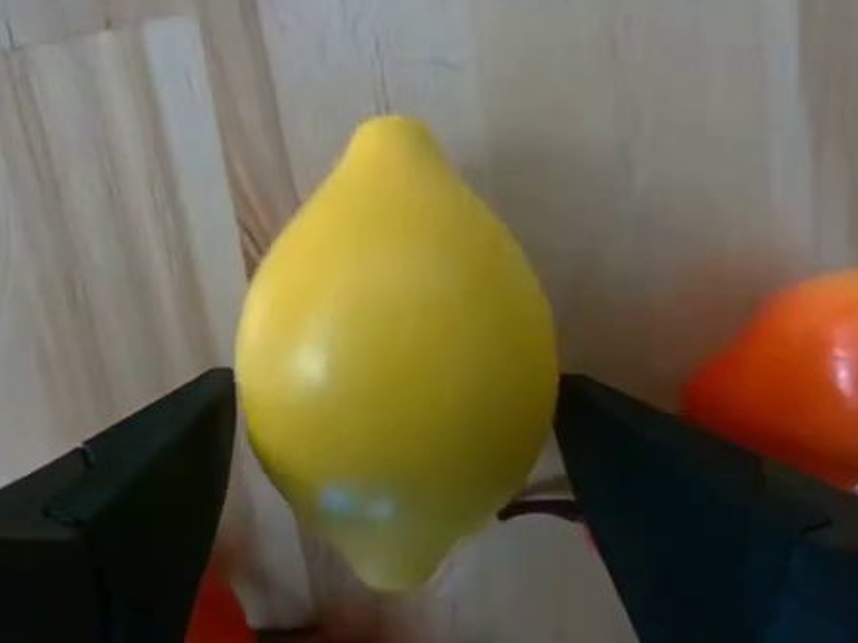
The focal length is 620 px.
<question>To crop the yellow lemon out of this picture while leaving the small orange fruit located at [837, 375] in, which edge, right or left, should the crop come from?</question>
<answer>left</answer>
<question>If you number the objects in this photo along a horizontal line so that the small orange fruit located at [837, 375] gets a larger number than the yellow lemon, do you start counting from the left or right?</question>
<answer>left</answer>
